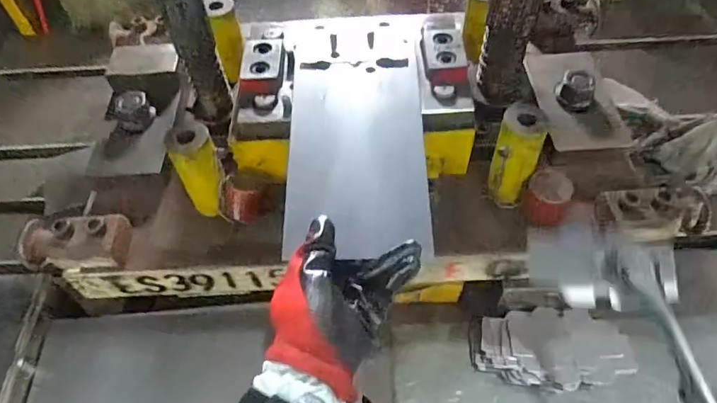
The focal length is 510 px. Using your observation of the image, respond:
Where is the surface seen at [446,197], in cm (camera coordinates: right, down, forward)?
(9.0, -0.4, 51.7)

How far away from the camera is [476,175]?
0.531m

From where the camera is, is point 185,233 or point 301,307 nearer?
point 301,307

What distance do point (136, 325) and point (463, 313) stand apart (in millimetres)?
342

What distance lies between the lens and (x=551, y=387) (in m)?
0.499

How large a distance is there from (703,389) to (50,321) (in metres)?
0.534

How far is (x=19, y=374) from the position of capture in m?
0.439

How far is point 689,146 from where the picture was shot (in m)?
0.637

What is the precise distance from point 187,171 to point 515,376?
37.8 centimetres

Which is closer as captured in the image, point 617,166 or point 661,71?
point 617,166

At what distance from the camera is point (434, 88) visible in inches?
19.06

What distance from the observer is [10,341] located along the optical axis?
44.7 cm

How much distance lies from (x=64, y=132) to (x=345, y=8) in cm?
75.7

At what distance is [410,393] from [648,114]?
1.585 feet

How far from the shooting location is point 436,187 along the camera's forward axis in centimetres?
52.3

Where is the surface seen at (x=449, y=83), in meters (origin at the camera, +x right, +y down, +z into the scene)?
(0.087, -0.113, 0.488)

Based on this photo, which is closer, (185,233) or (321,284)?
(321,284)

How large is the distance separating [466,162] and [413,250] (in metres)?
0.166

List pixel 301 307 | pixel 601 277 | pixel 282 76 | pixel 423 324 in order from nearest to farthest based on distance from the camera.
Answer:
pixel 301 307 → pixel 601 277 → pixel 282 76 → pixel 423 324

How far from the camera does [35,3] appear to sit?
108.4cm

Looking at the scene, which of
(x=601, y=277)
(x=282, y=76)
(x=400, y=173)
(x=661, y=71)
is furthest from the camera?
(x=661, y=71)

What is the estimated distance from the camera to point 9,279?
48.1cm

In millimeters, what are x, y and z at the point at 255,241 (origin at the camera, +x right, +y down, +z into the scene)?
(-104, 40, 512)
